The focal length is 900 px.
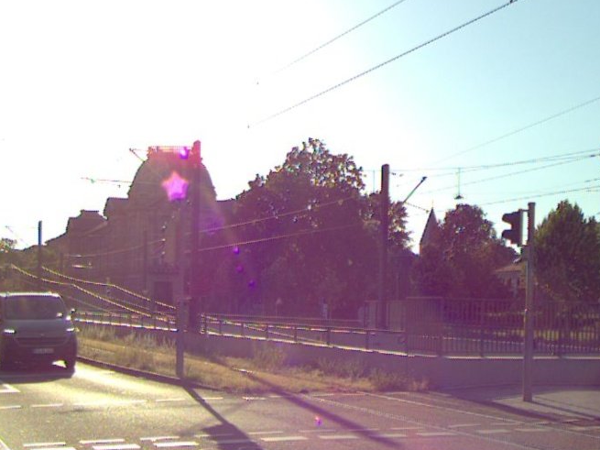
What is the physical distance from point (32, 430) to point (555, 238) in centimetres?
4344

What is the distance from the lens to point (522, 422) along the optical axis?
12.4m

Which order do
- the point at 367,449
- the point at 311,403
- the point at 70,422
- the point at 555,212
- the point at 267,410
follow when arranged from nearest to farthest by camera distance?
the point at 367,449, the point at 70,422, the point at 267,410, the point at 311,403, the point at 555,212

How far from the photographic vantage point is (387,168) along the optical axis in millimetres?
36460

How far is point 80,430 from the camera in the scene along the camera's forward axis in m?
10.8

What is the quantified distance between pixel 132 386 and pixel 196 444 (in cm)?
717

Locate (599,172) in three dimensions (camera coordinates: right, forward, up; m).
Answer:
(18.54, 57.14, 3.00)

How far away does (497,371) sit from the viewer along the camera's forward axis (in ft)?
60.2

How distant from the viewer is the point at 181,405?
13.6m

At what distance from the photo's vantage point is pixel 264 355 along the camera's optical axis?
76.5 feet

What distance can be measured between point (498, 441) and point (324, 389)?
6312 millimetres

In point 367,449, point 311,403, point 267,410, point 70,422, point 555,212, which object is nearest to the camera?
point 367,449

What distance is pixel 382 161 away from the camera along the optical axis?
1434 inches

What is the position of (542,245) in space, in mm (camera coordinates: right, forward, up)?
(13587, 51338, -1162)

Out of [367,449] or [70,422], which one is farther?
[70,422]

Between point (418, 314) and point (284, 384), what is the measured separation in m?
3.32

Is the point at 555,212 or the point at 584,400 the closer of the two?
the point at 584,400

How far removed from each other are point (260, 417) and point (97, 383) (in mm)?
6064

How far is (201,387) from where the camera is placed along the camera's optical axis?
52.9 ft

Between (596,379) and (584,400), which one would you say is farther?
(596,379)

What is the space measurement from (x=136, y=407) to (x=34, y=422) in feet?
6.98

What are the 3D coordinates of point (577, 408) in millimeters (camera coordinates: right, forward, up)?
(4205, 13643, -2678)

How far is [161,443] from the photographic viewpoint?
32.0ft
